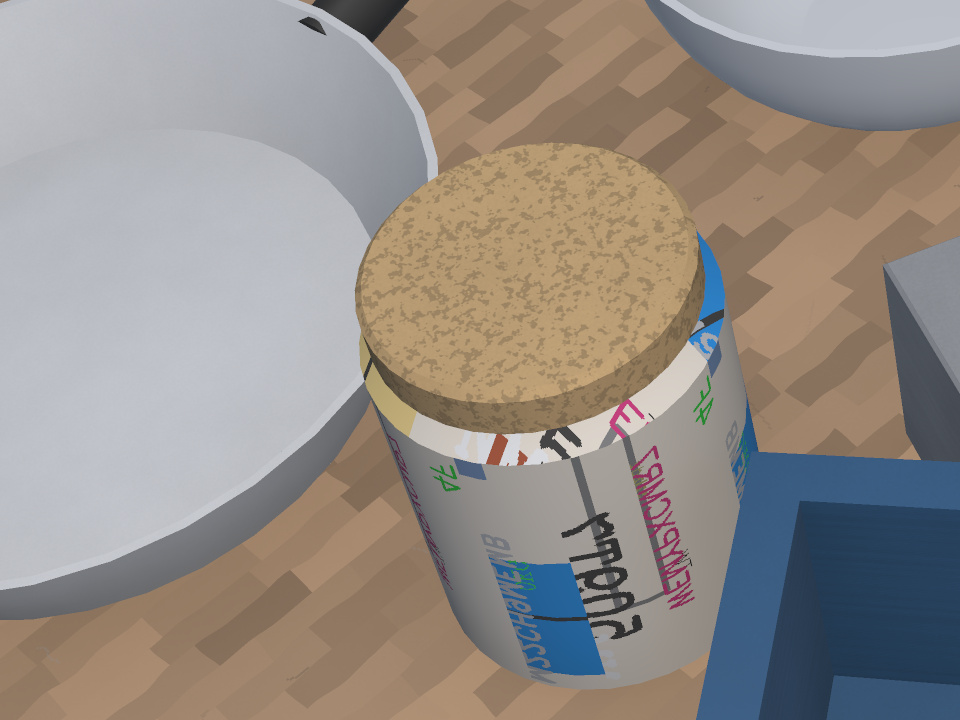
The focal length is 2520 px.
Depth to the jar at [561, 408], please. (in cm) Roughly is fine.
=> 56 cm.
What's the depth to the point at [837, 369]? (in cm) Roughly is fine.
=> 69 cm.
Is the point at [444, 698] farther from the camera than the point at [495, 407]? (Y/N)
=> Y.
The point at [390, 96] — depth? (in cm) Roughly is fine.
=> 74 cm.
